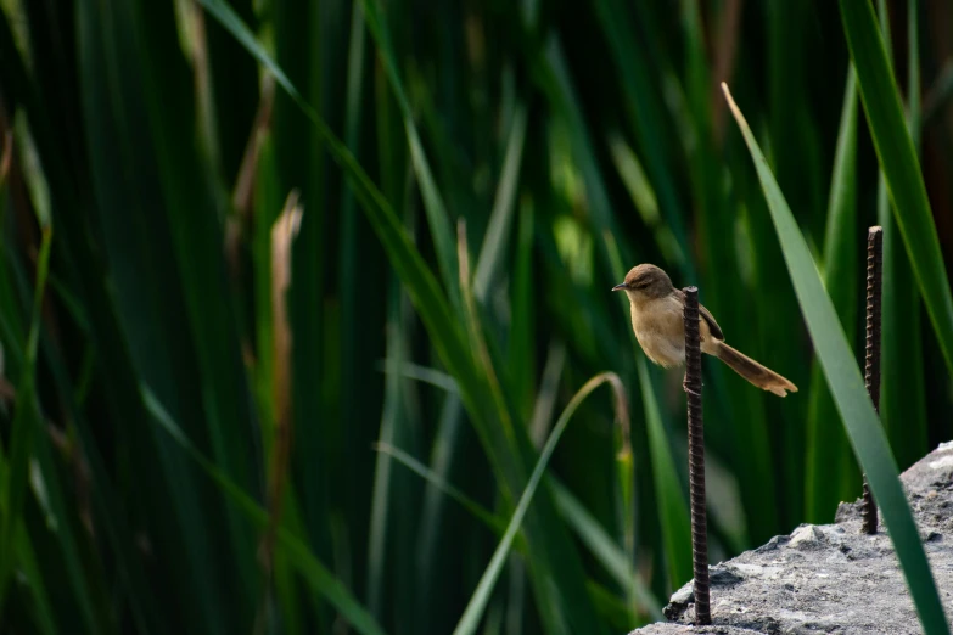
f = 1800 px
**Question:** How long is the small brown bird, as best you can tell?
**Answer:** 0.138 meters

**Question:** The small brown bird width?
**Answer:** 0.049 meters

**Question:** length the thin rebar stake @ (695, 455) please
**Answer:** 0.195 meters

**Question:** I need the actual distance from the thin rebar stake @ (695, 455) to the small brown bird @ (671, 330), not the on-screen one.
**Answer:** 0.228 meters

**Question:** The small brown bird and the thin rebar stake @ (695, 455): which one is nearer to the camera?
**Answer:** the thin rebar stake

